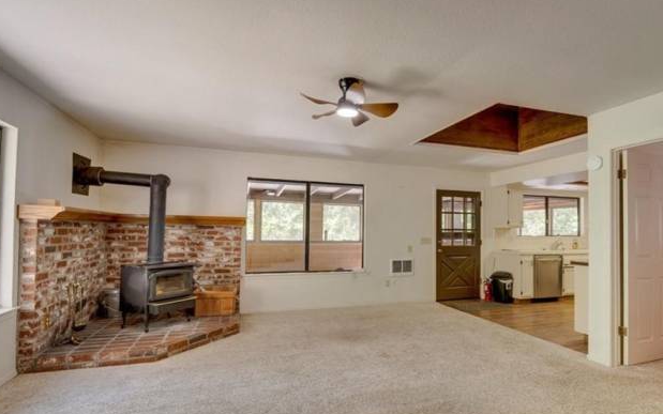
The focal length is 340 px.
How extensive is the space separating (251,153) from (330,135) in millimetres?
1660

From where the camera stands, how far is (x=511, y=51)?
7.13 feet

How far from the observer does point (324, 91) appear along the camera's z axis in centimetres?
297

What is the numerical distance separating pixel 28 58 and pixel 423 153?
426cm

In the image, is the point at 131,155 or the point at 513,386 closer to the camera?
the point at 513,386

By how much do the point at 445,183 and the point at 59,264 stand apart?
5.59 metres

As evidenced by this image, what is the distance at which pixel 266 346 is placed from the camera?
367 cm

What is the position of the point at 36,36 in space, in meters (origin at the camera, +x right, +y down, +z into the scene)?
(-1.83, -1.06, 2.39)

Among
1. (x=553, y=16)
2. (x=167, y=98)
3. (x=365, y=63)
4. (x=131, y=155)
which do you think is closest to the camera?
(x=553, y=16)

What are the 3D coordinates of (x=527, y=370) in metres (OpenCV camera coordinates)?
(1.76, 1.47, 2.79)

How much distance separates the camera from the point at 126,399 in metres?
2.54

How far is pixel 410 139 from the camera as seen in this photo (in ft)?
14.2

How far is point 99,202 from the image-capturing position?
4879 millimetres

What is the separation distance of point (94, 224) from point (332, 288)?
130 inches

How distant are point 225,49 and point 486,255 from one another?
5766 mm

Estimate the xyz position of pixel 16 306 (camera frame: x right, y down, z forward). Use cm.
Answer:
(-258, 84, 302)

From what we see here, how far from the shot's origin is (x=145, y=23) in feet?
7.02

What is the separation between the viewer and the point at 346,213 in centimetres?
766

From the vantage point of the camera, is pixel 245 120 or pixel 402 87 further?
pixel 245 120

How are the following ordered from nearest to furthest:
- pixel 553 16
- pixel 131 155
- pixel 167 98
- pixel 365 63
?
pixel 553 16 < pixel 365 63 < pixel 167 98 < pixel 131 155

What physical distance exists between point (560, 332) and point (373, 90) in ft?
12.3

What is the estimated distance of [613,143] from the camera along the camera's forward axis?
297 cm

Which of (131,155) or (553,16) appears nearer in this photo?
(553,16)
